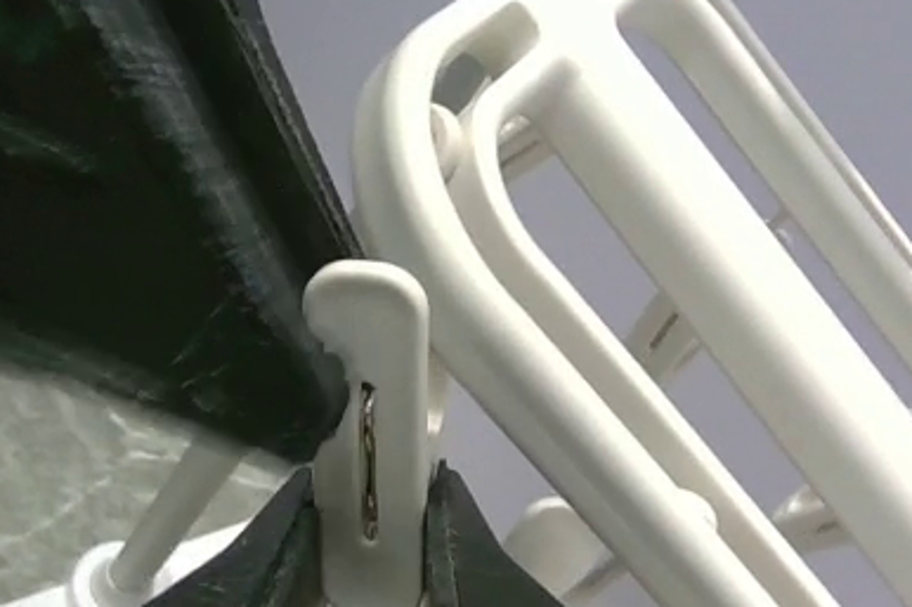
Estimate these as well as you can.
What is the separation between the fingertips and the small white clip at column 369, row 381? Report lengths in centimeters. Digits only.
3.9

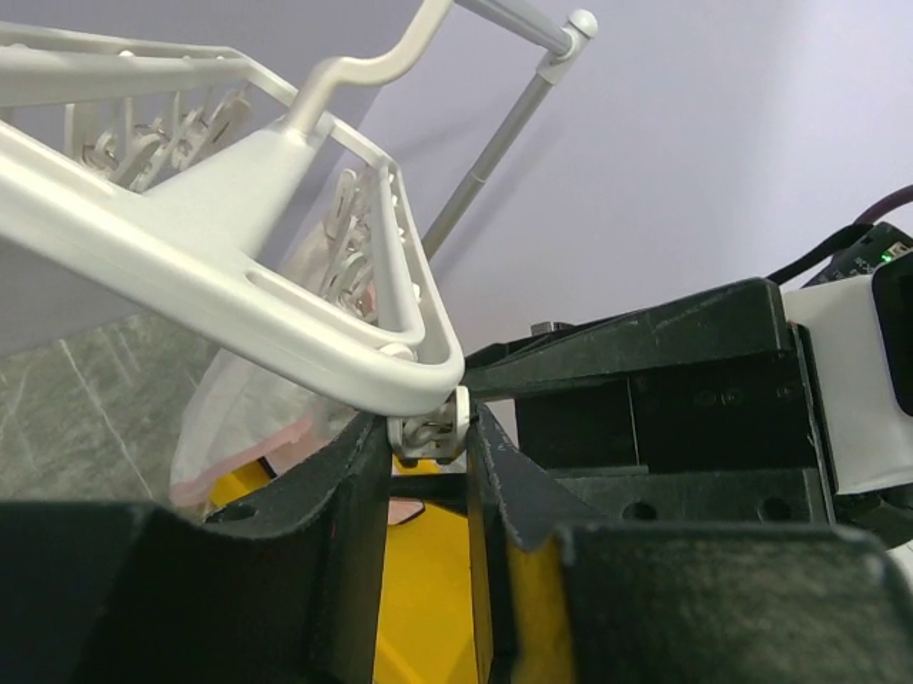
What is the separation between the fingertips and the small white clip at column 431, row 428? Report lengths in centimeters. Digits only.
0.5

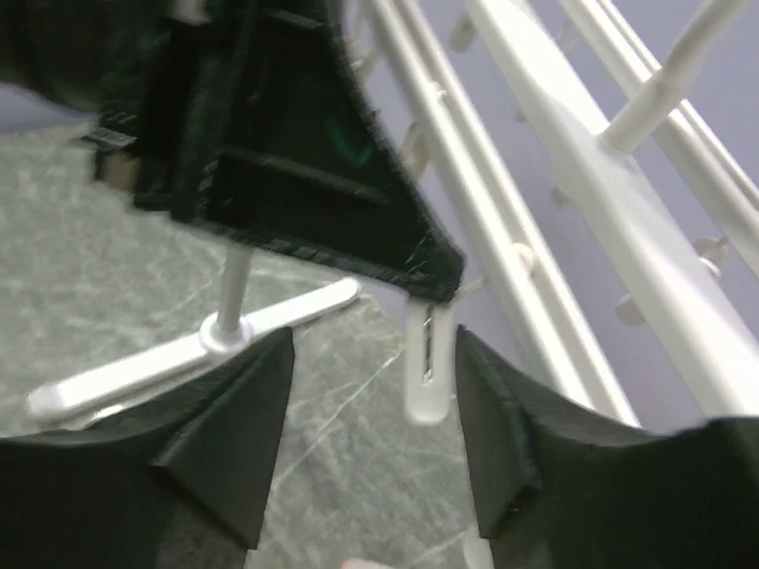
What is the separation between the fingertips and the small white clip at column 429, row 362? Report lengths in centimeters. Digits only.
2.0

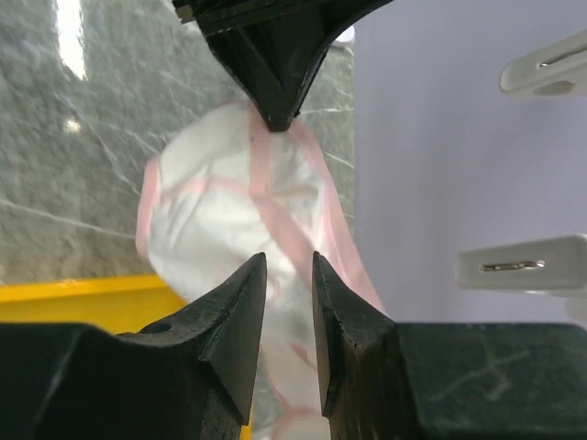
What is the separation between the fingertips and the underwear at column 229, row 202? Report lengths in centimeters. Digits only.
7.4

